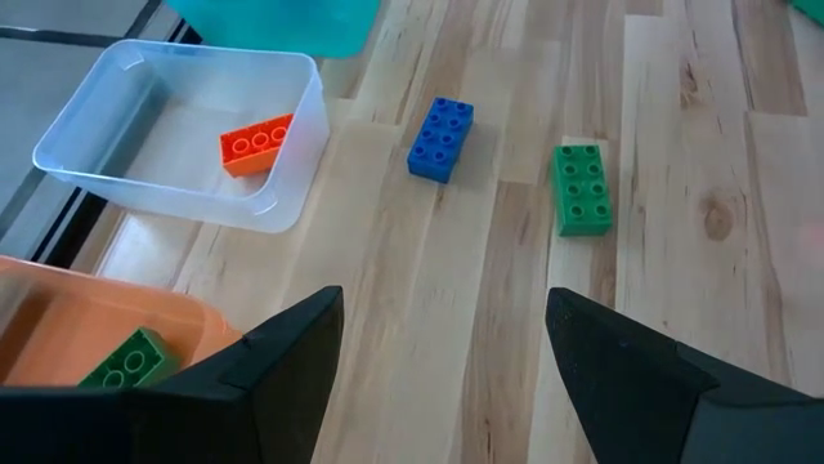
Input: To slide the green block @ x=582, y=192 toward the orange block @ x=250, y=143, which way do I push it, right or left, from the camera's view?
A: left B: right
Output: A: left
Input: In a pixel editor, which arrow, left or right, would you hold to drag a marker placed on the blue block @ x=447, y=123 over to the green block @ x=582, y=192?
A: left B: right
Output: B: right
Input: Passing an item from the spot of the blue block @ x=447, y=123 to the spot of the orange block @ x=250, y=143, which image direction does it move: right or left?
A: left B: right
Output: A: left
